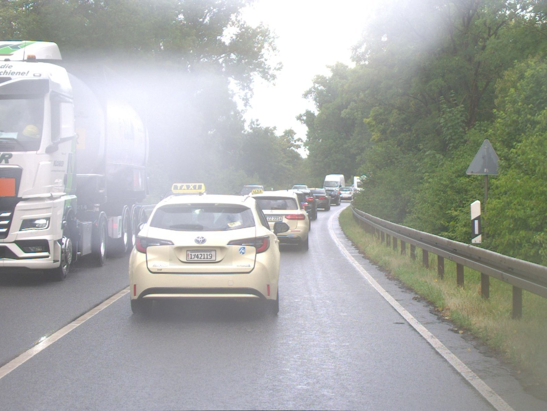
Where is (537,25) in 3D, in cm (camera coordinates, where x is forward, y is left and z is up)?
(3603, -808, 548)

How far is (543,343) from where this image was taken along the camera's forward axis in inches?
436

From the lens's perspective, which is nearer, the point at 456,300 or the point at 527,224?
the point at 456,300

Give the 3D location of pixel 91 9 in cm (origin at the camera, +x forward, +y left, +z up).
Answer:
(5794, 904, 964)

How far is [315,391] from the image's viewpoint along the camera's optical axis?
8.77m

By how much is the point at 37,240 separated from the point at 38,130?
1.82m

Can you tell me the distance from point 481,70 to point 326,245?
609 inches

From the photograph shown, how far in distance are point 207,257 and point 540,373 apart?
4.48 meters

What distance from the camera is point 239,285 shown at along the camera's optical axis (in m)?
12.8

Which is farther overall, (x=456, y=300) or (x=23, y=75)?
(x=23, y=75)

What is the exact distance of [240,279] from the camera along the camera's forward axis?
41.8 ft

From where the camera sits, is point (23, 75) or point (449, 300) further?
point (23, 75)

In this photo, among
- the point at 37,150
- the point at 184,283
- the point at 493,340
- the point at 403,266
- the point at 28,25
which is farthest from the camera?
the point at 28,25

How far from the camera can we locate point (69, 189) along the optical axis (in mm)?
18779

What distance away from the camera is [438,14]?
4418 centimetres

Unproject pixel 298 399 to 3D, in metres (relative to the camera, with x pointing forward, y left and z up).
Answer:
(8.58, -0.18, -1.41)

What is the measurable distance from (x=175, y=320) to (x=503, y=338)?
145 inches

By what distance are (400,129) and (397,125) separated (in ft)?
4.02

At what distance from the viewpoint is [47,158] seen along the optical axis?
1866cm

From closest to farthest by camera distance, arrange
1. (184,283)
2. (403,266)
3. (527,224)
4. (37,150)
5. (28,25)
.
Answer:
(184,283), (37,150), (527,224), (403,266), (28,25)

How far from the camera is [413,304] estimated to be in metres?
15.7

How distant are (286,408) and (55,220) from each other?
1119 centimetres

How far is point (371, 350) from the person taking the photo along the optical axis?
11.2m
